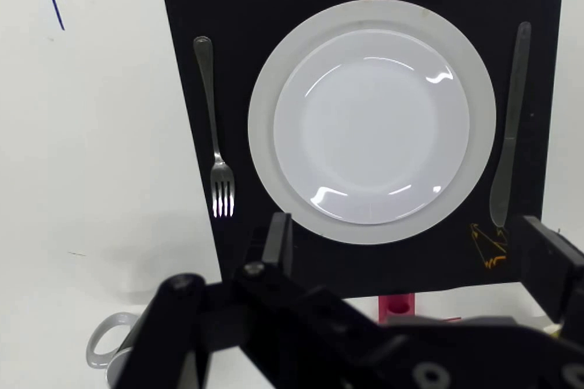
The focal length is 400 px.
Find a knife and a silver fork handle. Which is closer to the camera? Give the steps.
Knife: at (503, 177), depth ≈ 42.8 cm
Silver fork handle: at (203, 45), depth ≈ 38.5 cm
Compare the depths: 38.5 < 42.8
Closer to the camera: silver fork handle
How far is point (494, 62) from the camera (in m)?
0.389
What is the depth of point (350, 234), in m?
0.424
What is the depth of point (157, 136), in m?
0.416
